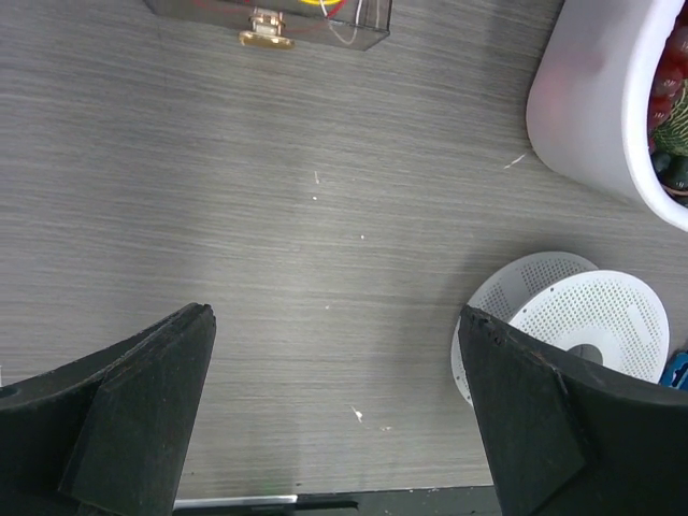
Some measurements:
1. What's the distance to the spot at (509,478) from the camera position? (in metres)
approx. 0.11 metres
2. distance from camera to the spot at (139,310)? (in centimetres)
approx. 36 centimetres
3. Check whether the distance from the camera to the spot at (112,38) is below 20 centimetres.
no
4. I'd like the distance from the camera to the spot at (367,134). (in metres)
approx. 0.36 metres
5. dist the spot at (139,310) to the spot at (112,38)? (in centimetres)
approx. 21 centimetres
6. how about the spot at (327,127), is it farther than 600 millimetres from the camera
no
